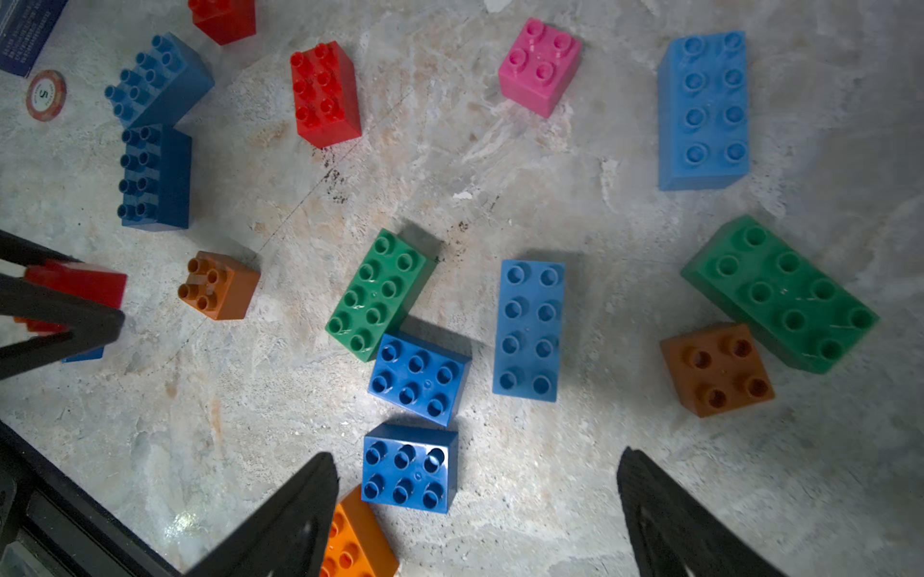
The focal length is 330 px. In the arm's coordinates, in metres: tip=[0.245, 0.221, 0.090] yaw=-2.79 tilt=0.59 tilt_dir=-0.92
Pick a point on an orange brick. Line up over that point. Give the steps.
Orange brick: at (357, 544)
Going straight down, the gripper lands at: (499, 398)
Error right in the image ≈ -0.074 m
Error up in the image ≈ -0.071 m
Image right, in the arm's axes = (cos(yaw), sin(yaw)) = (cos(-2.79), sin(-2.79)) = (-0.939, -0.344)
Image up, in the arm's axes = (-sin(yaw), cos(yaw)) = (0.344, -0.939)
Move = error right × image right + error up × image up = -0.074 × (-0.939, -0.344) + (-0.071) × (0.344, -0.939) = (0.045, 0.092) m
New position = tip + move = (0.245, 0.221) + (0.045, 0.092) = (0.290, 0.313) m
Distance to move = √(0.045² + 0.092²) = 0.102 m
Lined up before moving (within 0.02 m)? 0.102 ≥ 0.02, so no
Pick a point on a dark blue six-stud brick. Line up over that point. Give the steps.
Dark blue six-stud brick: at (410, 467)
Going straight down, the gripper lands at: (499, 398)
Error right in the image ≈ -0.045 m
Error up in the image ≈ -0.032 m
Image right, in the arm's axes = (cos(yaw), sin(yaw)) = (cos(-2.79), sin(-2.79)) = (-0.939, -0.344)
Image up, in the arm's axes = (-sin(yaw), cos(yaw)) = (0.344, -0.939)
Move = error right × image right + error up × image up = -0.045 × (-0.939, -0.344) + (-0.032) × (0.344, -0.939) = (0.031, 0.046) m
New position = tip + move = (0.245, 0.221) + (0.031, 0.046) = (0.276, 0.267) m
Distance to move = √(0.031² + 0.046²) = 0.055 m
Lined up before moving (within 0.02 m)? 0.055 ≥ 0.02, so no
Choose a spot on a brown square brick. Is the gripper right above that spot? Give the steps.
Brown square brick: at (718, 369)
Going straight down, the gripper lands at: (499, 398)
Error right in the image ≈ 0.101 m
Error up in the image ≈ 0.022 m
Image right, in the arm's axes = (cos(yaw), sin(yaw)) = (cos(-2.79), sin(-2.79)) = (-0.939, -0.344)
Image up, in the arm's axes = (-sin(yaw), cos(yaw)) = (0.344, -0.939)
Move = error right × image right + error up × image up = 0.101 × (-0.939, -0.344) + 0.022 × (0.344, -0.939) = (-0.087, -0.055) m
New position = tip + move = (0.245, 0.221) + (-0.087, -0.055) = (0.158, 0.166) m
Distance to move = √((-0.087)² + (-0.055)²) = 0.103 m
Lined up (within 0.02 m)? 0.103 ≥ 0.02, so no
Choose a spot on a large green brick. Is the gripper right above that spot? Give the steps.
Large green brick: at (780, 294)
Going straight down, the gripper lands at: (499, 398)
Error right in the image ≈ 0.126 m
Error up in the image ≈ 0.053 m
Image right, in the arm's axes = (cos(yaw), sin(yaw)) = (cos(-2.79), sin(-2.79)) = (-0.939, -0.344)
Image up, in the arm's axes = (-sin(yaw), cos(yaw)) = (0.344, -0.939)
Move = error right × image right + error up × image up = 0.126 × (-0.939, -0.344) + 0.053 × (0.344, -0.939) = (-0.100, -0.093) m
New position = tip + move = (0.245, 0.221) + (-0.100, -0.093) = (0.145, 0.128) m
Distance to move = √((-0.100)² + (-0.093)²) = 0.137 m
Lined up (within 0.02 m)? 0.137 ≥ 0.02, so no
